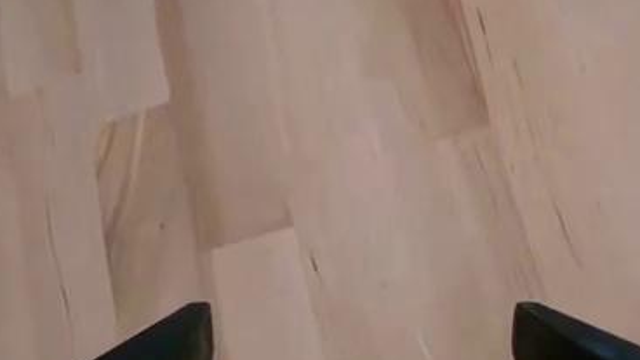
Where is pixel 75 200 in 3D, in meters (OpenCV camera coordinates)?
(-0.122, 0.011, 0.280)

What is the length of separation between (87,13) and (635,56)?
26.7cm

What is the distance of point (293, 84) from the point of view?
0.269 meters

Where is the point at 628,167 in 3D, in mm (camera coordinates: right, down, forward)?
(122, -5, 224)

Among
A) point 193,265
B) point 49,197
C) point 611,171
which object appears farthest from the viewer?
point 49,197

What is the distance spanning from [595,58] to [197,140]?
0.587 feet

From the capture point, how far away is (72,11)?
1.026 feet

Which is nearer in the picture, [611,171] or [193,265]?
[611,171]

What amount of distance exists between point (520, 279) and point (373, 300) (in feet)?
0.195

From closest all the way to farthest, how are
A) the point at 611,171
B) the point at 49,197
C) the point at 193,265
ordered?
the point at 611,171 < the point at 193,265 < the point at 49,197

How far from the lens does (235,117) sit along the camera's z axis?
271 mm

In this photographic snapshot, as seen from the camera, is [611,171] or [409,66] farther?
[409,66]

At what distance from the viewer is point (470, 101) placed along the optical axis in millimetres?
246

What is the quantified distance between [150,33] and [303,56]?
0.085 m

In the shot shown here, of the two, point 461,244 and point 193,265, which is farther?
point 193,265

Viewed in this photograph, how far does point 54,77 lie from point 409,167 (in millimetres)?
195

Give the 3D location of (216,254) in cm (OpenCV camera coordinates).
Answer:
(-4.7, 3.4, 25.4)

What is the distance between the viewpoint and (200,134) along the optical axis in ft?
0.896

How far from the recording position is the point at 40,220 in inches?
11.11

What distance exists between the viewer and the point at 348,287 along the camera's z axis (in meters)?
0.236

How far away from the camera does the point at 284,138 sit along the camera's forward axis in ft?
0.860

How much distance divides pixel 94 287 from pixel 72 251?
0.023 m

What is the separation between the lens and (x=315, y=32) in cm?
27.4
